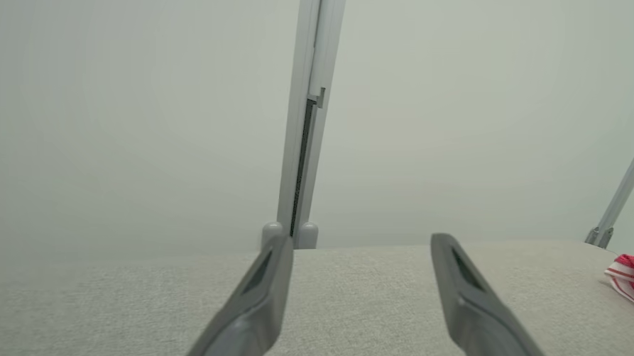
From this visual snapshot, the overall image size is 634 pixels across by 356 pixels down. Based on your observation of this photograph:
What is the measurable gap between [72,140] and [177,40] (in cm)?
21.3

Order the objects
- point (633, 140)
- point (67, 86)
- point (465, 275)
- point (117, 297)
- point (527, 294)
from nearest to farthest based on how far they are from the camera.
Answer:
point (465, 275) → point (117, 297) → point (527, 294) → point (67, 86) → point (633, 140)

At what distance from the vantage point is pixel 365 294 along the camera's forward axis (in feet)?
0.995

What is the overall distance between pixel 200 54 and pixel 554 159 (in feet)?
2.771

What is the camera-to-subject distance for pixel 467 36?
0.661 m

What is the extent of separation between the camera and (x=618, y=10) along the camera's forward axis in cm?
72.5

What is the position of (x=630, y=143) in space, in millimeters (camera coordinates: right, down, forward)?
(912, -111, 899)

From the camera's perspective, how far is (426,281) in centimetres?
33.8

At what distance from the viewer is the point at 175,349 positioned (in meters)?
0.226

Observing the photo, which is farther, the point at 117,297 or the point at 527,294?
the point at 527,294

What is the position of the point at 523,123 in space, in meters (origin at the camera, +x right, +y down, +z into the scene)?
(0.482, -0.131, 0.773)

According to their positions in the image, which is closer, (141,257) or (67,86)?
(67,86)

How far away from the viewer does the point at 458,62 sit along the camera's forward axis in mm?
677

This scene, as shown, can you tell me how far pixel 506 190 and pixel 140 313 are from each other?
843 millimetres

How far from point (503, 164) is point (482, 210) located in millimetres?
126

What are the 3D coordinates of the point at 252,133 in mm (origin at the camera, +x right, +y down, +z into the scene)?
(-106, -73, 630)

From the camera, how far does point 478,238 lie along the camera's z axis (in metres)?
0.873

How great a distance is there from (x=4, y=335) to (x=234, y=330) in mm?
247

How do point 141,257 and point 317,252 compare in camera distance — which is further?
point 141,257

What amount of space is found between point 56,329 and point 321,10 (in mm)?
537

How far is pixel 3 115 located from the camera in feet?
1.747

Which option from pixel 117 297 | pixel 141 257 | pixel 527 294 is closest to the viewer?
pixel 117 297

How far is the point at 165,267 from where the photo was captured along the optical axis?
325 millimetres
